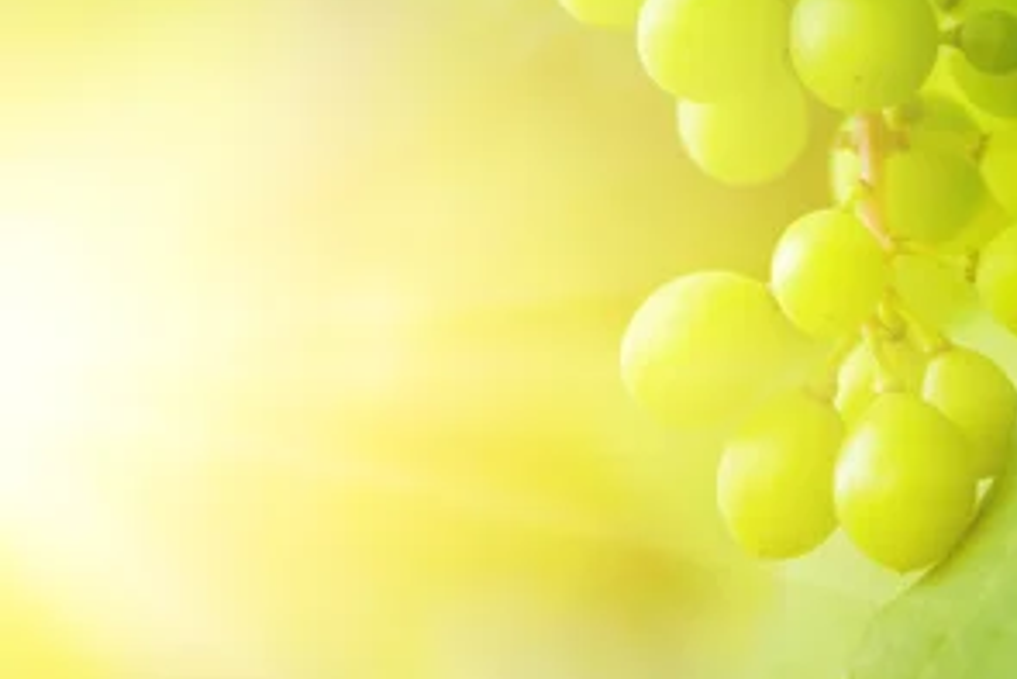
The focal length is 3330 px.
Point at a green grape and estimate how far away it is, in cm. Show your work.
Pixel: (904, 484)
Opposite edges: (904, 394), (908, 570)
Apparent span = sqrt((908 - 904)^2 + (570 - 394)^2) = 176 px
Real span ≈ 1.6 cm
Depth = focal length * real span / apparent span = 3330 * 1.6 / 176 = 30.3 cm
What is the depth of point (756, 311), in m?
0.321
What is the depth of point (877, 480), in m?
0.302
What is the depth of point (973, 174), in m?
0.327
